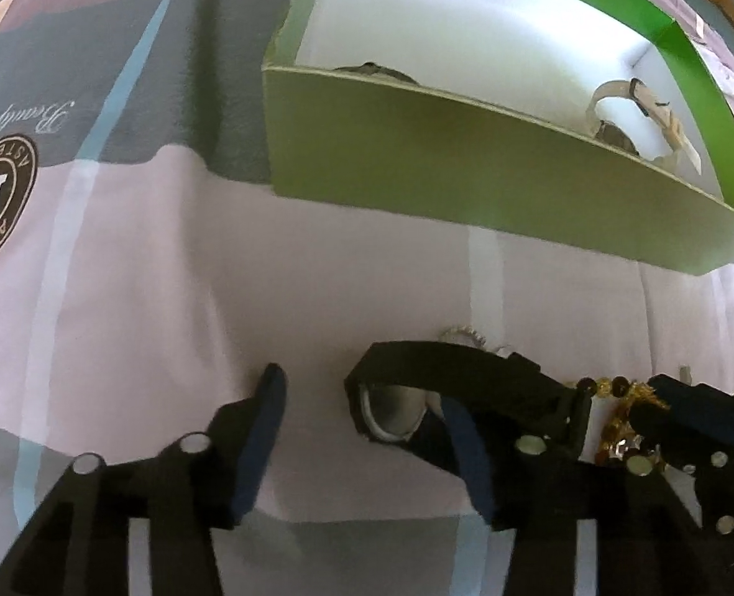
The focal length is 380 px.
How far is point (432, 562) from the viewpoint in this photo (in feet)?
0.401

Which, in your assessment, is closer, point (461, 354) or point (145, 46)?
point (461, 354)

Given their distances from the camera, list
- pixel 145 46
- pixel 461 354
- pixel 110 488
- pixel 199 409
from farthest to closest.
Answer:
pixel 145 46, pixel 199 409, pixel 461 354, pixel 110 488

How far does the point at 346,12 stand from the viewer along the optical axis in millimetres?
181

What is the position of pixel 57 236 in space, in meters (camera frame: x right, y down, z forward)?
(-0.136, -0.025, 0.126)

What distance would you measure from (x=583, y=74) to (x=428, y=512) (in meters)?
0.285

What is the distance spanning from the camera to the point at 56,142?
0.441ft

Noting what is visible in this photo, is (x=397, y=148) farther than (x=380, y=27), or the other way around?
(x=380, y=27)

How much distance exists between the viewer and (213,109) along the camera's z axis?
0.149m

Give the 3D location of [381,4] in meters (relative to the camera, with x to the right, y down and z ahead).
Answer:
(0.010, -0.183, 0.189)

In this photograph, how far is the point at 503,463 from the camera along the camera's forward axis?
7.6cm

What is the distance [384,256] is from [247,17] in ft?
0.547

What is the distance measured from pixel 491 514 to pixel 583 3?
0.314 meters

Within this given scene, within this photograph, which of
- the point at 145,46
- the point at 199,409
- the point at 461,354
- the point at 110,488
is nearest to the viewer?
the point at 110,488

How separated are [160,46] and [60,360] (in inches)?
6.59

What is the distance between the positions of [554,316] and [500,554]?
10.6cm

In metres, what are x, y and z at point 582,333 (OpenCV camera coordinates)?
(0.099, 0.018, 0.156)

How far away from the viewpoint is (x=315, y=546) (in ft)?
0.385

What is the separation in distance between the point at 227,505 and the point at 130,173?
0.142 meters

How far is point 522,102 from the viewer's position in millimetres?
186

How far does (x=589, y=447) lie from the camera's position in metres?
0.143

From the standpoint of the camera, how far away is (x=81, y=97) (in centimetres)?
14.2

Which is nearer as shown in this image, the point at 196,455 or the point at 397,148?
the point at 196,455
